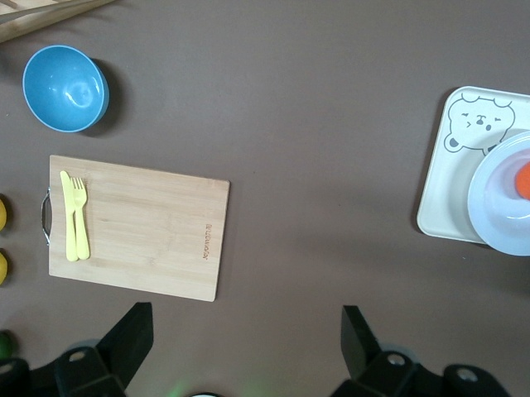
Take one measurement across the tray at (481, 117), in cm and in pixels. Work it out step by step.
Actual span: about 26.9 cm
Edges: (456, 239), (493, 90)
Apparent span = sqrt((493 - 456)^2 + (239 - 90)^2) = 154 px
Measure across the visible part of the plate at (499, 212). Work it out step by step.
Actual span: about 19.3 cm
Edges: (498, 145), (498, 250)
Apparent span = 250 - 145 = 105 px
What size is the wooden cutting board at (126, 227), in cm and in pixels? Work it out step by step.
Actual span: about 32.4 cm
Edges: (52, 216), (221, 241)
Apparent span = sqrt((221 - 52)^2 + (241 - 216)^2) = 171 px
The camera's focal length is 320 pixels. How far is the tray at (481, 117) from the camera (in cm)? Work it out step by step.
Depth = focal length * actual span / apparent span = 320 * 26.9 / 154 = 55.9 cm
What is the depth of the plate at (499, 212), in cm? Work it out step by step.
Depth = focal length * actual span / apparent span = 320 * 19.3 / 105 = 58.8 cm
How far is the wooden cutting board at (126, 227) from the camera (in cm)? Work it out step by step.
Depth = focal length * actual span / apparent span = 320 * 32.4 / 171 = 60.6 cm
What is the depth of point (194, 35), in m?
0.543
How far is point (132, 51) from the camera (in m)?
0.551
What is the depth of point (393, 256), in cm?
60.8
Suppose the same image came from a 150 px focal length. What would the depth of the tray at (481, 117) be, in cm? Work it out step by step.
Depth = focal length * actual span / apparent span = 150 * 26.9 / 154 = 26.2 cm
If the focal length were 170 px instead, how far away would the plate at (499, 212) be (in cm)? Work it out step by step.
Depth = focal length * actual span / apparent span = 170 * 19.3 / 105 = 31.2 cm
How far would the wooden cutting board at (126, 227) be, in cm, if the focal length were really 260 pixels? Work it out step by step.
Depth = focal length * actual span / apparent span = 260 * 32.4 / 171 = 49.3 cm
